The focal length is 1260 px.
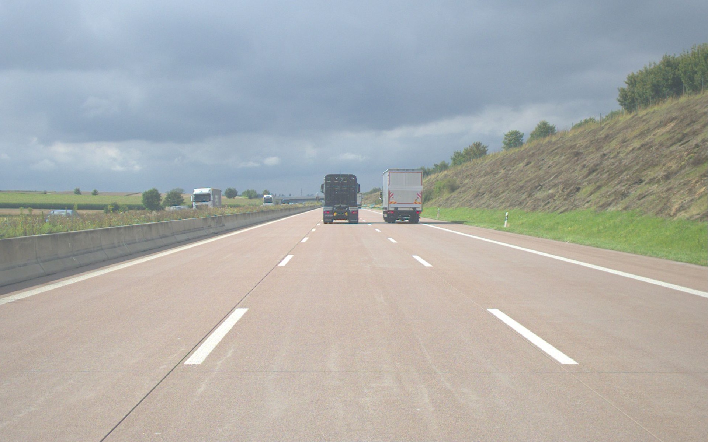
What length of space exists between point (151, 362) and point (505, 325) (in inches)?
206

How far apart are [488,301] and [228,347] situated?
6906 mm

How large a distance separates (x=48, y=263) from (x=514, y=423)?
18.0m

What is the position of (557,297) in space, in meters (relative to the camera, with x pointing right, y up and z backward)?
(3.26, -1.27, -20.01)

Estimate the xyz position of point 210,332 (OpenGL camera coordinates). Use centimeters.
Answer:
(-162, -132, -1447)

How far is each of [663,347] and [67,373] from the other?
619cm

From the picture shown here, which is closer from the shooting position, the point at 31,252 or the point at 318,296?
the point at 318,296

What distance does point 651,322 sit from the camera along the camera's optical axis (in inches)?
633

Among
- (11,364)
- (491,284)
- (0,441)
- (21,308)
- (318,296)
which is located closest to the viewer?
(0,441)

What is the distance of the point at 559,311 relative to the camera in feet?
57.9

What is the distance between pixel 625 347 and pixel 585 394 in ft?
11.2

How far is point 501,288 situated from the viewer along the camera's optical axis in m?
22.0

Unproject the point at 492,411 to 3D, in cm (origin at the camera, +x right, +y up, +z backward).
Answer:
(102, -141, -914)

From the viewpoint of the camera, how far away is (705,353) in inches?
505

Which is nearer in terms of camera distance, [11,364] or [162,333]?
[11,364]

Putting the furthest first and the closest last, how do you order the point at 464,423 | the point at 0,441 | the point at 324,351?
the point at 324,351 > the point at 464,423 > the point at 0,441

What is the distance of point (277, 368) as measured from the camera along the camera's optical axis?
11.5 m

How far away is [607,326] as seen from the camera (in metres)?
15.5

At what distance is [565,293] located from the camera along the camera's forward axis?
2095cm

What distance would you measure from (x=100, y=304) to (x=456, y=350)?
7.03 meters

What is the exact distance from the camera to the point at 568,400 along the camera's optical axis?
9771 millimetres

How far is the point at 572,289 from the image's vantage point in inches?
867

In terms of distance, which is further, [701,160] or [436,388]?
[701,160]
